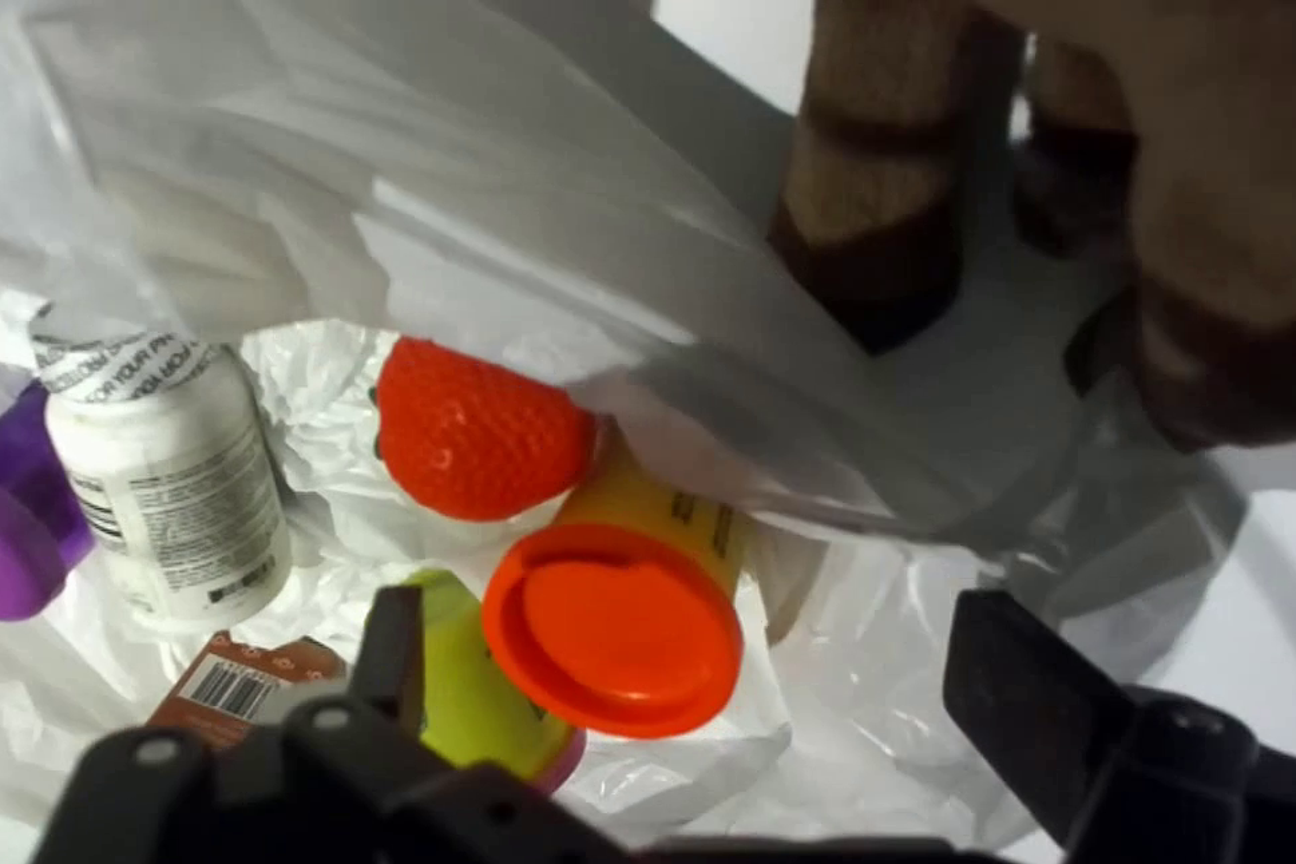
The range from the camera to the white bottle is 21.5cm.
The camera sees the brown plush toy at a depth of 8.6cm.
The breadth of the white bottle is about 4.4cm.
